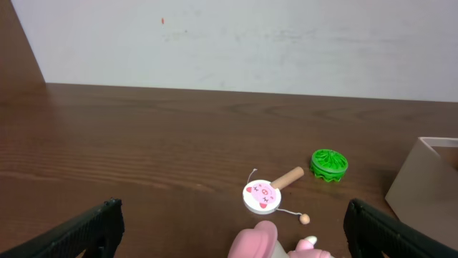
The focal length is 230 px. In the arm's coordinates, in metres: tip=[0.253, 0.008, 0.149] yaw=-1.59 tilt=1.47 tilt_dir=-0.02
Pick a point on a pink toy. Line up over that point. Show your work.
Pink toy: pixel (255, 244)
Going straight down, the gripper lands: below the image
Gap right in the image ≈ 0.025 m
Gap up in the image ≈ 0.055 m
Image right, in the arm's axes = (cos(yaw), sin(yaw)) = (cos(-1.59), sin(-1.59)) = (-0.019, -1.000)
Image up, in the arm's axes = (-sin(yaw), cos(yaw)) = (1.000, -0.019)
Move = gap right × image right + gap up × image up = 0.025 × (-0.019, -1.000) + 0.055 × (1.000, -0.019) = (0.055, -0.026) m
Target = tip + move = (0.253, 0.008) + (0.055, -0.026) = (0.308, -0.018) m
Length of the move = √(0.055² + (-0.026)²) = 0.061 m
Already lined up (within 0.02 m)? 0.061 ≥ 0.02, so no
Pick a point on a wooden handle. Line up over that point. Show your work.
Wooden handle: pixel (295, 174)
Going straight down, the gripper lands: below the image
Gap right in the image ≈ 0.097 m
Gap up in the image ≈ 0.189 m
Image right, in the arm's axes = (cos(yaw), sin(yaw)) = (cos(-1.59), sin(-1.59)) = (-0.019, -1.000)
Image up, in the arm's axes = (-sin(yaw), cos(yaw)) = (1.000, -0.019)
Move = gap right × image right + gap up × image up = 0.097 × (-0.019, -1.000) + 0.189 × (1.000, -0.019) = (0.187, -0.101) m
Target = tip + move = (0.253, 0.008) + (0.187, -0.101) = (0.440, -0.093) m
Length of the move = √(0.187² + (-0.101)²) = 0.213 m
Already lined up (within 0.02 m)? 0.213 ≥ 0.02, so no
